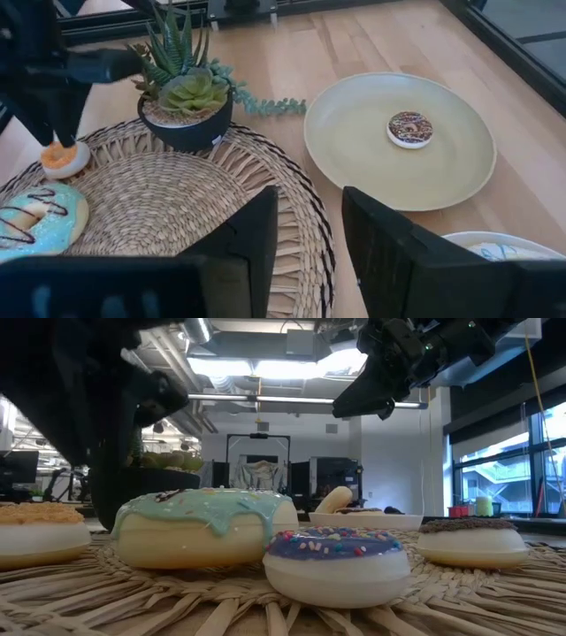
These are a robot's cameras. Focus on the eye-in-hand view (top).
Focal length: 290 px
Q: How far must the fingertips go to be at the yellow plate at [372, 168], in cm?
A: roughly 21.5 centimetres
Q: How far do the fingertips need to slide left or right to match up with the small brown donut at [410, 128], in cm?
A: right by 13.2 centimetres
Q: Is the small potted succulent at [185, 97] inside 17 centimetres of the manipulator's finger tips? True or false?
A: false
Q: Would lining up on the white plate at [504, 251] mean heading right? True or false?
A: true
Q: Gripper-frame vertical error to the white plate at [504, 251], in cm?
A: down by 8.8 centimetres
